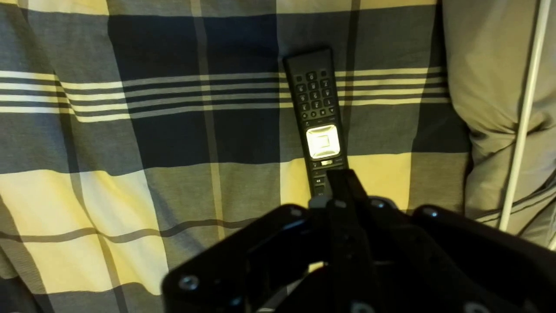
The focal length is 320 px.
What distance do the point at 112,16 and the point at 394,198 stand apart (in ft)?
1.167

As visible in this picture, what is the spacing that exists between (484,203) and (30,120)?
0.474m

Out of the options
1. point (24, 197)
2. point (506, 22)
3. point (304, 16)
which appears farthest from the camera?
point (24, 197)

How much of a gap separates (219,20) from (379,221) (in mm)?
273

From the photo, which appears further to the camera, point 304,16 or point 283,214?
point 304,16

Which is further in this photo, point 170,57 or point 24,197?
point 24,197

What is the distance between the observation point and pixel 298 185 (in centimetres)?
37.9

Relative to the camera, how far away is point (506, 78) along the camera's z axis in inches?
10.97

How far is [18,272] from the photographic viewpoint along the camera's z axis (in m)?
0.370

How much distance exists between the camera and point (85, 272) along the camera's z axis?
0.382 meters

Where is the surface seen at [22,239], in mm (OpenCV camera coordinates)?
(-289, 91, 357)

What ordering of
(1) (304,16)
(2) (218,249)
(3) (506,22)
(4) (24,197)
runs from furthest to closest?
(4) (24,197) > (1) (304,16) > (3) (506,22) > (2) (218,249)

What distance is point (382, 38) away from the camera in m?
0.325

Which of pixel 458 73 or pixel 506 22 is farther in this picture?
pixel 458 73

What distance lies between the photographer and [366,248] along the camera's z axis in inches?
3.67

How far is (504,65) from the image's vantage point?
0.275 metres

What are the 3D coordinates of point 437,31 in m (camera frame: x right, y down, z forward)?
(0.157, -0.127, 0.320)

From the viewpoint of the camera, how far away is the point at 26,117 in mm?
318

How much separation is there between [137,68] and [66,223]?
0.638 feet

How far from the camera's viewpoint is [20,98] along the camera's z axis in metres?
0.312

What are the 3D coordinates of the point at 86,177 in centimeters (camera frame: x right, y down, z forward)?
(-21.0, 2.1, 34.5)

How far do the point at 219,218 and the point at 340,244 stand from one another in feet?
1.019

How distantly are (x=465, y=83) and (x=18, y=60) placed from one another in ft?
1.386
